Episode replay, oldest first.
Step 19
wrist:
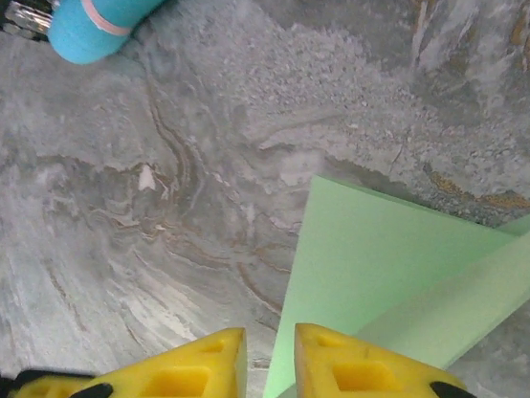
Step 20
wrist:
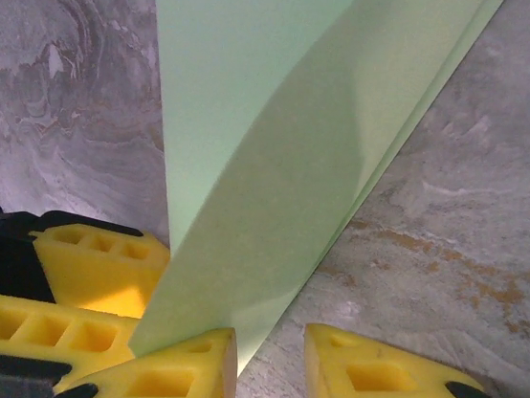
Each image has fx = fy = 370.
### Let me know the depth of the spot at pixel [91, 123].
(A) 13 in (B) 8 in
B

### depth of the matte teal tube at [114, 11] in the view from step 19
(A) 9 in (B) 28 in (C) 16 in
A

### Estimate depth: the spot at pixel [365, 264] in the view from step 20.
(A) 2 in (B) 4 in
B

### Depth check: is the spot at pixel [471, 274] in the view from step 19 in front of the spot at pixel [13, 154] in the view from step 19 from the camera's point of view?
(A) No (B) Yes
B

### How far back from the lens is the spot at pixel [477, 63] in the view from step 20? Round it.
3 in

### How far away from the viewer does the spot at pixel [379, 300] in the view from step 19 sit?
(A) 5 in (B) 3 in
A

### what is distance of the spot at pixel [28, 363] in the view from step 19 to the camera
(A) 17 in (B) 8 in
A

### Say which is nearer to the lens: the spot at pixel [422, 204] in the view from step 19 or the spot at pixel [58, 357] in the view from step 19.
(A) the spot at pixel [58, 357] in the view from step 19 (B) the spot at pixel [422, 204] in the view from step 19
B

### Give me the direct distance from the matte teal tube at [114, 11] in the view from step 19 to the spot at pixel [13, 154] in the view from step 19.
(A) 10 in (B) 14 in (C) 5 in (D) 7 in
B

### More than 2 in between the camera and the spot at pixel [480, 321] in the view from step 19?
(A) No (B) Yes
B

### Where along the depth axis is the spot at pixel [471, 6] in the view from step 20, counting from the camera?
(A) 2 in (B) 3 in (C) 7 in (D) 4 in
B

